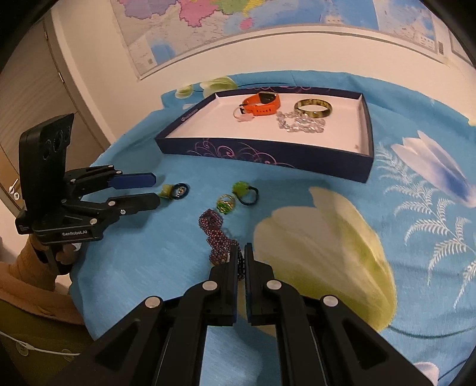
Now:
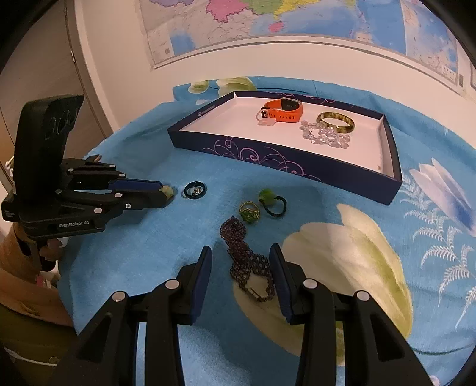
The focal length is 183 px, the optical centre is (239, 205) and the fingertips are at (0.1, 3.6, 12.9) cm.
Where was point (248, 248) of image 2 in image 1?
[225, 235]
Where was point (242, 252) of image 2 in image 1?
[218, 240]
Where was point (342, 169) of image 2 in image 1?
[315, 154]
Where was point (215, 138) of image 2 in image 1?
[195, 141]
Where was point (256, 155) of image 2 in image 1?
[231, 151]
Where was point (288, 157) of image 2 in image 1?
[260, 149]
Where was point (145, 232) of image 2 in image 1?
[140, 232]
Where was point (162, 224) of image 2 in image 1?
[154, 224]
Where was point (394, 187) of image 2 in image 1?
[367, 163]
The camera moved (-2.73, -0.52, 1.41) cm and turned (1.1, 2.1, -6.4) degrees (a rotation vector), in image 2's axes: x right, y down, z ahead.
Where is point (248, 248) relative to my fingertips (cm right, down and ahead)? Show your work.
Match in image 1: (225, 235)
Lens distortion: small
Without the rotation = (225, 235) rotated by (-1.1, -2.1, 6.4) degrees = (215, 237)
Shift in x = 215 - 248 = -33 px
Pixels from centre = 215 - 239 = -24 px
Depth = (focal length * move right - pixels from centre * move ahead) / shift = (183 * (-2.73) - (-24) * 1.41) / (-33) = (-499.59 - (-33.84)) / (-33) = -465.75 / (-33) = 14.1 cm
Right of the camera = (x - centre x) * depth / focal length = (248 - 239) * 14.1 / 183 = 0.7 cm
Down from the camera = (y - centre y) * depth / focal length = (248 - 205) * 14.1 / 183 = 3.3 cm
From the fingertips = (right, down, depth) - fingertips = (0.7, 3.3, 14.1) - (0.1, 3.6, 12.9) = (0.6, -0.3, 1.2) cm
Is that point where the fingertips would close? maybe
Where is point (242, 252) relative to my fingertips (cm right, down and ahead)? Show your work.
Match in image 1: (218, 240)
Lens distortion: small
Without the rotation = (218, 240) rotated by (-1.1, -2.1, 6.4) degrees = (207, 241)
Shift in x = 207 - 242 = -35 px
Pixels from centre = 207 - 239 = -32 px
Depth = (focal length * move right - pixels from centre * move ahead) / shift = (183 * (-2.73) - (-32) * 1.41) / (-35) = (-499.59 - (-45.12)) / (-35) = -454.47 / (-35) = 13.0 cm
Right of the camera ≈ 0.2 cm
Down from the camera ≈ 3.5 cm
From the fingertips = (right, down, depth) - fingertips = (0.2, 3.5, 13.0) - (0.1, 3.6, 12.9) = (0.1, -0.1, 0.1) cm
Is that point where the fingertips would close? yes
